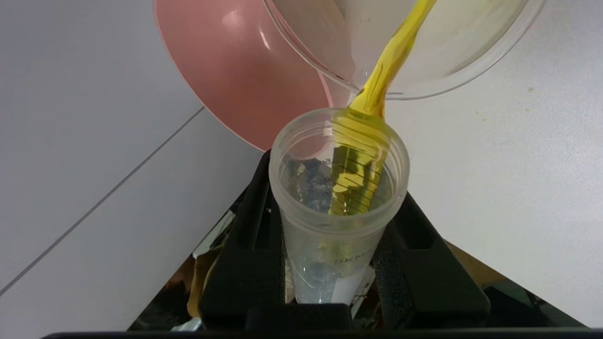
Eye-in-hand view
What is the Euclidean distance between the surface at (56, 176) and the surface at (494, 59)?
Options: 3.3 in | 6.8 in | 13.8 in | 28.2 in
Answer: 13.8 in
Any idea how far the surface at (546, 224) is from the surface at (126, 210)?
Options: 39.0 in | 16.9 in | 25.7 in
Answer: 16.9 in
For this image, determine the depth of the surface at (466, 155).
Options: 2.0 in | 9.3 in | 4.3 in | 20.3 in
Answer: 9.3 in
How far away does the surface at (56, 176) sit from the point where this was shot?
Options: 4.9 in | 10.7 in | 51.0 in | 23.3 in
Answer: 10.7 in
